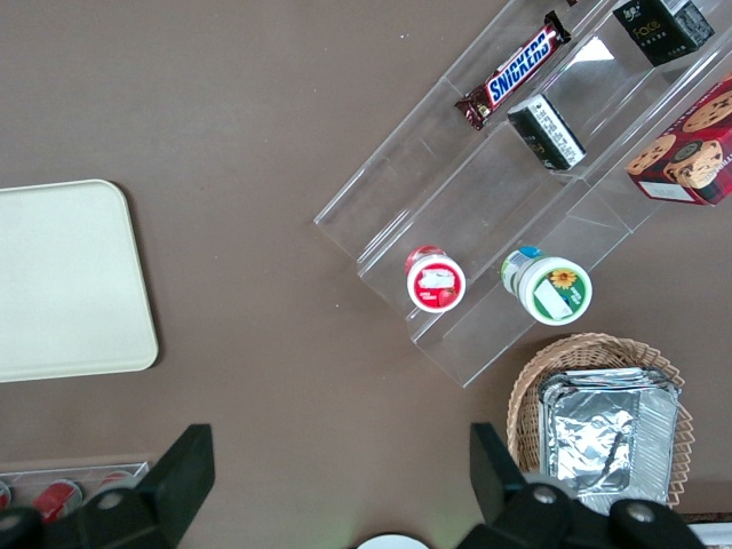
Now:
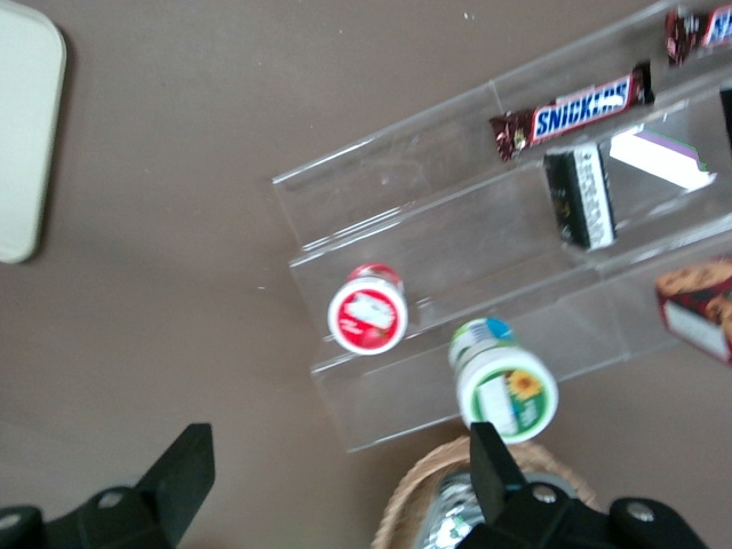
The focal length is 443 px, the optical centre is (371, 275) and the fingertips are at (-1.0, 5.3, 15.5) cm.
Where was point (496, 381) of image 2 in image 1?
[544, 283]
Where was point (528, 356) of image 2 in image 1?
[559, 259]
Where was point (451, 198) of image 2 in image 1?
[454, 175]
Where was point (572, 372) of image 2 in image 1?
[597, 259]
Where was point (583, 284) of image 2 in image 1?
[577, 194]
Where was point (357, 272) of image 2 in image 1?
[411, 259]
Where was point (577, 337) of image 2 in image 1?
[590, 234]
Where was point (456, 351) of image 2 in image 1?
[508, 280]
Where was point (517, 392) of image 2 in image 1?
[562, 285]
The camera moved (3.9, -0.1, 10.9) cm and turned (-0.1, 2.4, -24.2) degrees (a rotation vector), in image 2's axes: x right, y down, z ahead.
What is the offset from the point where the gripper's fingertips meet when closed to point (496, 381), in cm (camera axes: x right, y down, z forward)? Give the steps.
Same point in image 1: (544, 283)
Lens distortion: small
Without the rotation = (544, 283) rotated by (0.1, -2.4, 24.2) degrees = (506, 347)
Shift in y = 347 - 381 = -34 px
Pixels from centre = 347 - 275 = 72 px
Depth = (focal length * move down - pixels from centre * move ahead) / shift = (443 * (-0.1) - 72 * 10.9) / (-34) = (-44.3 - 784.8) / (-34) = -829.1 / (-34) = 24.4 cm
Right of the camera = (x - centre x) * depth / focal length = (496 - 371) * 24.4 / 443 = 6.9 cm
Down from the camera = (y - centre y) * depth / focal length = (381 - 275) * 24.4 / 443 = 5.8 cm
Offset = (right, down, depth) - fingertips = (6.9, 5.8, 24.4) - (-1.0, 5.3, 15.5) = (7.9, 0.5, 8.9) cm
Between the fingers? no
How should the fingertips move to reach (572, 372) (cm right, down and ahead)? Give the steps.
Same point in image 1: (597, 259)
Lens distortion: small
Without the rotation = (597, 259) rotated by (0.1, -2.4, 24.2) degrees = (562, 347)
Shift in y = 347 - 372 = -25 px
Pixels from centre = 347 - 275 = 72 px
Depth = (focal length * move down - pixels from centre * move ahead) / shift = (443 * (-0.1) - 72 * 10.9) / (-25) = (-44.3 - 784.8) / (-25) = -829.1 / (-25) = 33.2 cm
Right of the camera ≈ 15.2 cm
Down from the camera ≈ 7.4 cm
Offset = (right, down, depth) - fingertips = (15.2, 7.4, 33.2) - (-1.0, 5.3, 15.5) = (16.2, 2.1, 17.7) cm
Between the fingers? no
